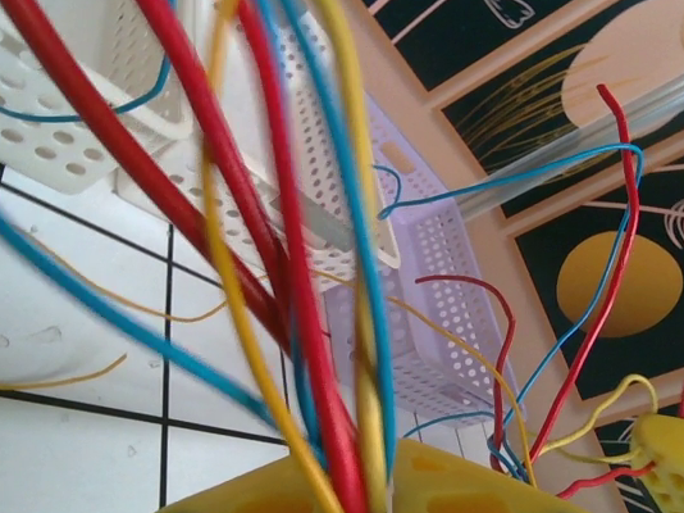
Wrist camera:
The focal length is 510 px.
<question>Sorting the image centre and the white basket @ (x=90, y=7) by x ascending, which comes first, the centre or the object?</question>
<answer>the object</answer>
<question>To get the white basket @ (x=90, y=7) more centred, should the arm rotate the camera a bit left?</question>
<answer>yes</answer>
